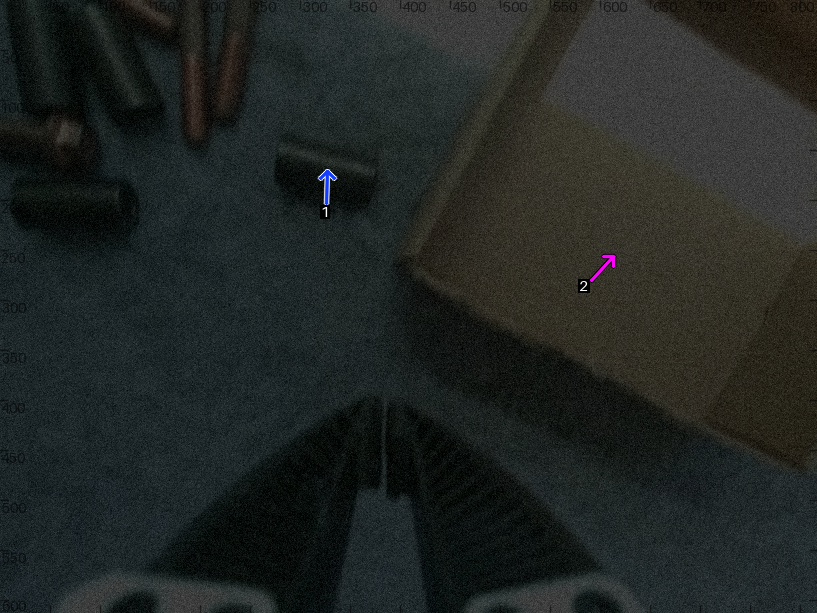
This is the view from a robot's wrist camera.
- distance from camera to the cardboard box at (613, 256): 224 millimetres.
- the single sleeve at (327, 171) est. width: 23 millimetres.
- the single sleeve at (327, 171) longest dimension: 34 millimetres.
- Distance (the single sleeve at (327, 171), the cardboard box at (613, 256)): 113 millimetres.
